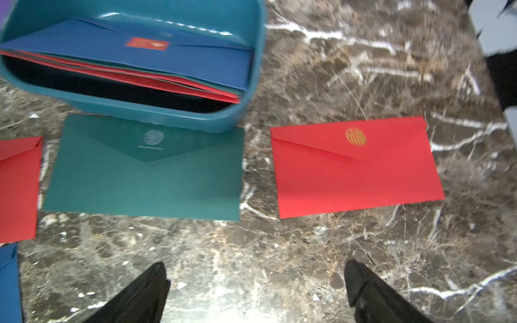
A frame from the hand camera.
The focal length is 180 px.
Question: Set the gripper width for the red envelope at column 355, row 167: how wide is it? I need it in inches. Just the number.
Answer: 4.3

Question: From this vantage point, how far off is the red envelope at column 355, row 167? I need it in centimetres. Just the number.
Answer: 23.9

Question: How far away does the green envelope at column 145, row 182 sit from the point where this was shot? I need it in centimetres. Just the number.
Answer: 21.7

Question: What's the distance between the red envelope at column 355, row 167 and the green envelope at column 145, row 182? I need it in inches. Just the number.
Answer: 10.4

